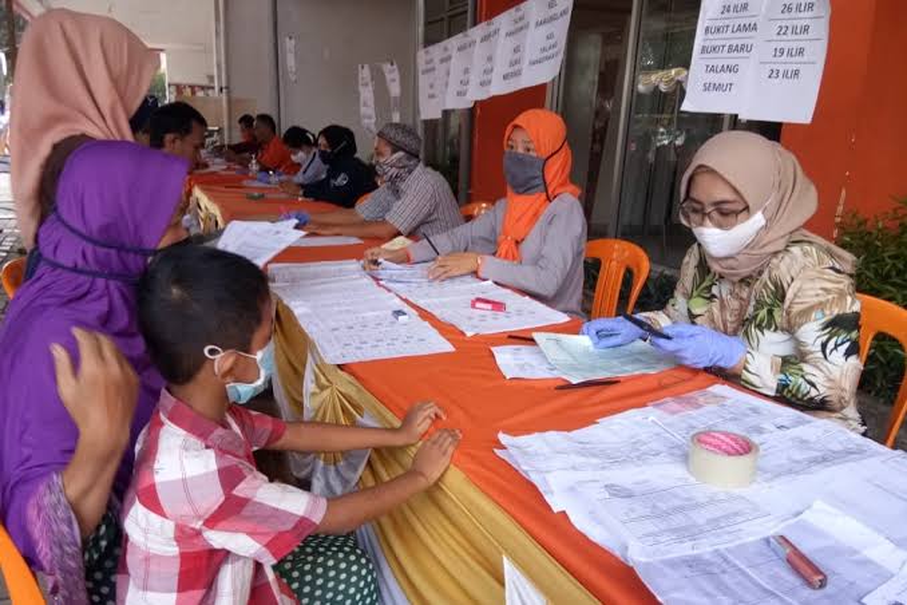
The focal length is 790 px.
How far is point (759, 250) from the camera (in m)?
1.70
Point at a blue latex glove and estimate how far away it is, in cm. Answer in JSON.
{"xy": [701, 347], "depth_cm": 153.8}
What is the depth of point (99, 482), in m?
1.21
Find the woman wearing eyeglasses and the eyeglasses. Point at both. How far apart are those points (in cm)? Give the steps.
Woman wearing eyeglasses: pixel (759, 284), depth ≈ 171.7 cm
Eyeglasses: pixel (712, 216), depth ≈ 170.8 cm
Difference in the image plane ≈ 18.1 cm
Depth difference = 171.7 - 170.8 = 0.9 cm
Total distance = sqrt(difference in the image plane^2 + depth difference^2) = sqrt(18.1^2 + 0.9^2) = 18.1 cm
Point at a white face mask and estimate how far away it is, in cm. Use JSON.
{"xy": [731, 236], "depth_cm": 169.0}
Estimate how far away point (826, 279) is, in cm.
160.8
